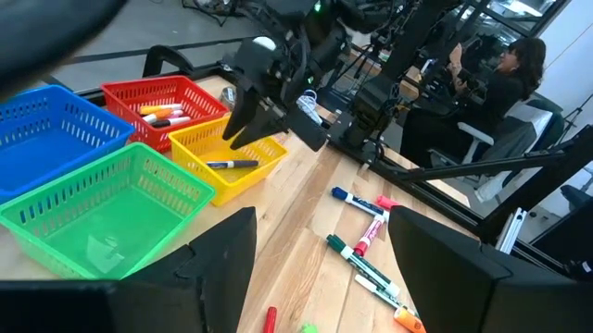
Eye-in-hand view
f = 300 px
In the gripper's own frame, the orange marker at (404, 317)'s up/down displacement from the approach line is 10.1 in down.
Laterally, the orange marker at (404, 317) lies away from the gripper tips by 5.0 in to the right.
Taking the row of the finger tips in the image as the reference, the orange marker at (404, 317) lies below it.
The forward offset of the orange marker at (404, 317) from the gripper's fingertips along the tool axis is 7.9 in.
